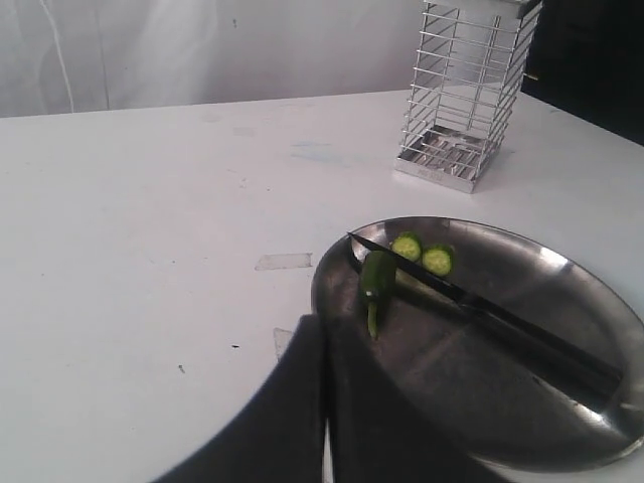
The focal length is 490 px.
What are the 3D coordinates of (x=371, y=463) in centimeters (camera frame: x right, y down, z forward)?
(0.6, 3.0, 6.2)

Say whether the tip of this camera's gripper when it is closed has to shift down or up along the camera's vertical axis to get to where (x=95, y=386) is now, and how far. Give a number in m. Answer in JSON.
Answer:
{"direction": "down", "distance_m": 0.068}

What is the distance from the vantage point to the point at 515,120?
0.85m

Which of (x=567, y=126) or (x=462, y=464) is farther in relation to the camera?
(x=567, y=126)

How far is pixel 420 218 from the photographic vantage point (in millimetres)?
479

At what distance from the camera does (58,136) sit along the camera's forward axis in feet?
1.95

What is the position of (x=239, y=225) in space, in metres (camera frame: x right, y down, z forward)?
(-0.076, 0.007, 0.466)

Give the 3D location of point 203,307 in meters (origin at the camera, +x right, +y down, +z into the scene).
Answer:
(-0.086, 0.065, 0.366)

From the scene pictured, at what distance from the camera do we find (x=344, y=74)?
2.922ft

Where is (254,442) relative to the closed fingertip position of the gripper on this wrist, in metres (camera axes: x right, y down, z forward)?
(-0.011, -0.002, -0.052)

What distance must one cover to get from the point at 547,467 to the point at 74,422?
26.2 centimetres

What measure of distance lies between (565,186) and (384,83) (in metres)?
0.42

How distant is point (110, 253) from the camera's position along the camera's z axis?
41.1 cm

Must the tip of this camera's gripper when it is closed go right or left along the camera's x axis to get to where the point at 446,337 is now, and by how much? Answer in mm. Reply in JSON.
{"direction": "right", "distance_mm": 90}

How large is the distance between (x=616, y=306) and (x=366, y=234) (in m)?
0.21

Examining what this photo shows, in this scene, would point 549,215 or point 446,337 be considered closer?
point 446,337

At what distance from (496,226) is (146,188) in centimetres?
36.5

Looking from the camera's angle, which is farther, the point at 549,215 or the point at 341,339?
the point at 549,215

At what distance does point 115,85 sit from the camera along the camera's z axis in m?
0.73

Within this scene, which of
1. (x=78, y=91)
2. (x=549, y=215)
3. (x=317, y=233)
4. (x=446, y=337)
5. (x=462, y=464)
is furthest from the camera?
(x=78, y=91)

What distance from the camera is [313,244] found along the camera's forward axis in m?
0.45

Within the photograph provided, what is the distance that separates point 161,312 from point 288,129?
402 mm

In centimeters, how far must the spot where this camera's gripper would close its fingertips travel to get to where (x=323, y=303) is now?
25.1

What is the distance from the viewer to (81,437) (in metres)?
0.27

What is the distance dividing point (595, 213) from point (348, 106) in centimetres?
41.0

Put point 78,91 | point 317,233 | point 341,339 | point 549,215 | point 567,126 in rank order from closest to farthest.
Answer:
point 341,339, point 317,233, point 549,215, point 78,91, point 567,126

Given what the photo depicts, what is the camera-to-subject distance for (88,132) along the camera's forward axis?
0.62 meters
